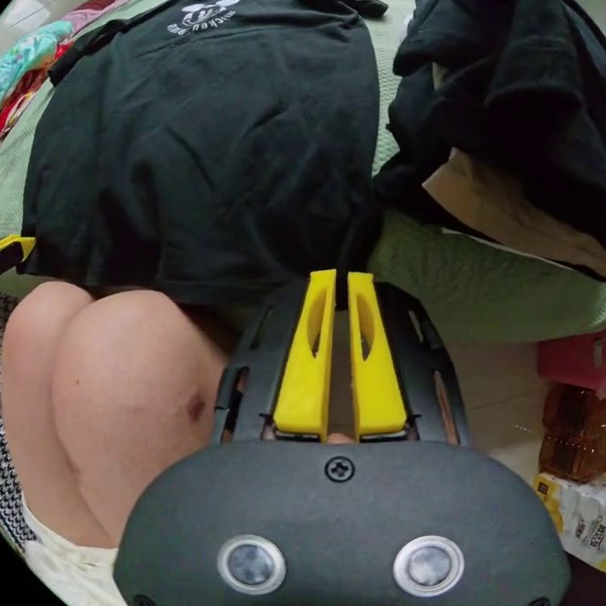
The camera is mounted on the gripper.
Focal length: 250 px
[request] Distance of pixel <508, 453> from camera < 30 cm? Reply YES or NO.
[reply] NO
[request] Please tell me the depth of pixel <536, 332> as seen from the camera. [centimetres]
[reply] ~27.2 cm
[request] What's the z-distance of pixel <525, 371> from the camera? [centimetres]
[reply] ~68.2 cm
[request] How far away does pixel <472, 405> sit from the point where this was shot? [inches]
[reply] ~27.5 in
